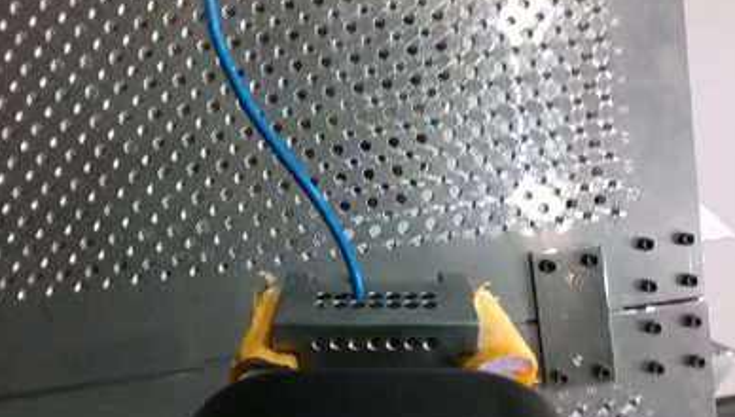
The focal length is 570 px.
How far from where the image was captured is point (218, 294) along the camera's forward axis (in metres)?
0.401

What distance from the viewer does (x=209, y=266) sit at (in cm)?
40.0

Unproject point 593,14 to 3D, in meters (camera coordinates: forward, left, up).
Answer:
(0.402, -0.156, 0.134)

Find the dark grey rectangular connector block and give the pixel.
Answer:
[379,340]

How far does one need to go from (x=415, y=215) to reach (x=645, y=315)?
0.595ft

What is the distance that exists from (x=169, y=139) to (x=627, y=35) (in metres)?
0.326

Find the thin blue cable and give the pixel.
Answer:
[275, 146]

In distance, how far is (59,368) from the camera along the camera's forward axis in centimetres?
39.9

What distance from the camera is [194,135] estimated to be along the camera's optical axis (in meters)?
0.397

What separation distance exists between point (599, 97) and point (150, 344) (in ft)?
1.182

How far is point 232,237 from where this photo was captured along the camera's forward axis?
0.400m

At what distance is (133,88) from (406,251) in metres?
0.218

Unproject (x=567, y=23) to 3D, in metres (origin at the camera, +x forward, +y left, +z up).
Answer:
(0.402, -0.138, 0.127)

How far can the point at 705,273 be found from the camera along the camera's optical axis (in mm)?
433

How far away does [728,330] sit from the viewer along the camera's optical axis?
1.440ft

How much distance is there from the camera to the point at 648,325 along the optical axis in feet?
1.349
